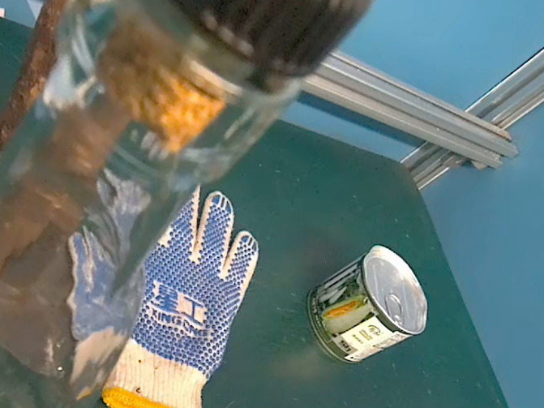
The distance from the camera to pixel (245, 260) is 437 millimetres.
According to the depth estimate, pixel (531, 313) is 664 millimetres from the camera.
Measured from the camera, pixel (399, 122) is 631 millimetres away.
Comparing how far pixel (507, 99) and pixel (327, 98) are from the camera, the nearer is pixel (327, 98).
